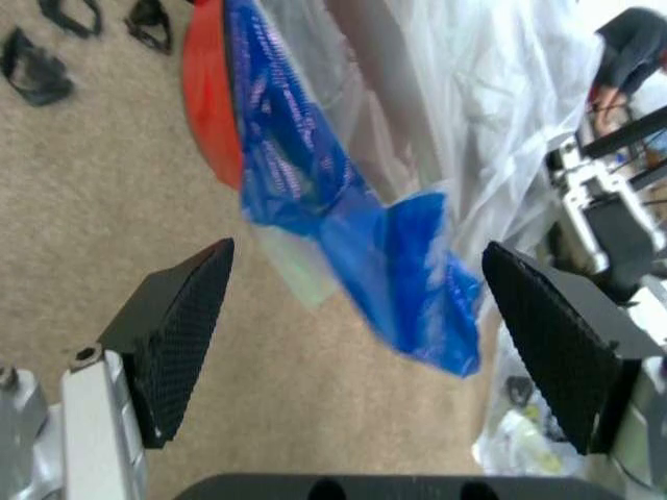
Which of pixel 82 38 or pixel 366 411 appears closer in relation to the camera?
pixel 82 38

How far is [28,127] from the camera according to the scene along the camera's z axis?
0.342 metres

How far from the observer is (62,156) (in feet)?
1.163

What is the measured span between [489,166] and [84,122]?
0.421 metres

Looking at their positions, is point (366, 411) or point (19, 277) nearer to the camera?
point (19, 277)

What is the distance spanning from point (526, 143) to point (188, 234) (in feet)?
1.264

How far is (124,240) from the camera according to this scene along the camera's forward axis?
37.7 cm

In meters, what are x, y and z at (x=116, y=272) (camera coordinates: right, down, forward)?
(-0.234, 0.016, 0.366)

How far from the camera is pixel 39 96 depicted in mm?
352

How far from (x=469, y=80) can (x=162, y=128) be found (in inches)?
15.84

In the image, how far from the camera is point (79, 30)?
1.278 ft

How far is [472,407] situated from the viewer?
2.435 feet

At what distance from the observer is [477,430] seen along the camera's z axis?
730 millimetres

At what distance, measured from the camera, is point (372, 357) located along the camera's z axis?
1.933 ft

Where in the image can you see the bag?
(406, 260)

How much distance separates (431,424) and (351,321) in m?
0.237

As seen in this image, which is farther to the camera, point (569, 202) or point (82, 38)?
point (82, 38)

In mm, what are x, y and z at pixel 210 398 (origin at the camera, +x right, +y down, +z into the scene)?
(-144, 131, 401)
